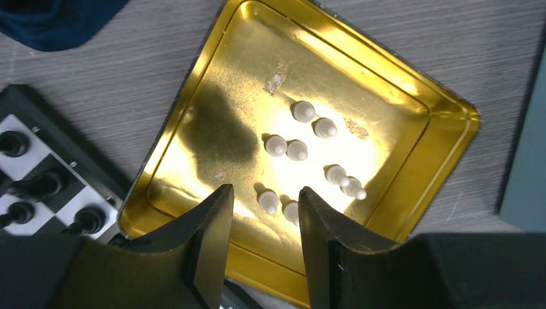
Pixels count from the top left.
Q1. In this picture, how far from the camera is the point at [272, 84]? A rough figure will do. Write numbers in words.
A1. Eight inches

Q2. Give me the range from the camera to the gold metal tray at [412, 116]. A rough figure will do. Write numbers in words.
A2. Nine inches

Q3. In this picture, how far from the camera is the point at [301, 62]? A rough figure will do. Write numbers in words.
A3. Eight inches

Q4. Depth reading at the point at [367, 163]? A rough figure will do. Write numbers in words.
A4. Nine inches

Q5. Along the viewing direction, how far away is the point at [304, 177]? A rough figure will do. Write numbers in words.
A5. Nine inches

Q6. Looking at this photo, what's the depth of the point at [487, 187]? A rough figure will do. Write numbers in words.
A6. Nine inches

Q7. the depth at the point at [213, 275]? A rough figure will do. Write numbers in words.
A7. Four inches

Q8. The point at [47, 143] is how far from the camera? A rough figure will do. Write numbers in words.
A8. Seven inches

